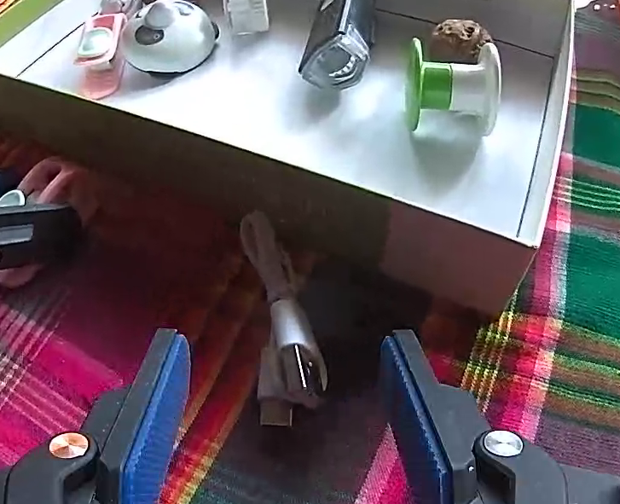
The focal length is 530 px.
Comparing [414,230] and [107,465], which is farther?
[414,230]

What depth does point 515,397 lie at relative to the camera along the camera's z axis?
0.13 meters

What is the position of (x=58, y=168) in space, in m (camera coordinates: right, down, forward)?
(-0.087, -0.028, 0.165)

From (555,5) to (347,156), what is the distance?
12.1 centimetres

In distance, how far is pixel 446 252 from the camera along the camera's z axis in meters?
0.13

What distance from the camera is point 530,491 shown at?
68 millimetres

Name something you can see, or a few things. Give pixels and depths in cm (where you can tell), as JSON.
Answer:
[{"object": "bundled white USB cable", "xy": [286, 323]}, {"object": "shallow green-sided box", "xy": [198, 160], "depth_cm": 15.0}]

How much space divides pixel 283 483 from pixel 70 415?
62mm

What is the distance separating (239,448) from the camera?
127 millimetres

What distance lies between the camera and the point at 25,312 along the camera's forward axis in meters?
0.15

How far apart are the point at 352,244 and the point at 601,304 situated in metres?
0.08

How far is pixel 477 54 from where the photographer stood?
0.19 meters

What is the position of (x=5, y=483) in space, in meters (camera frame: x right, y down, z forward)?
(-0.048, 0.039, 0.069)

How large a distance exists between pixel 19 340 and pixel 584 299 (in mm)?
174

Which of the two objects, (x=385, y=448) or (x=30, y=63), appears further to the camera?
(x=30, y=63)

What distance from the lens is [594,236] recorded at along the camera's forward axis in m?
0.16

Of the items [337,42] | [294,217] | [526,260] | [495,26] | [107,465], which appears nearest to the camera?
[107,465]

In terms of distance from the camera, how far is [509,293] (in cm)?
13.3
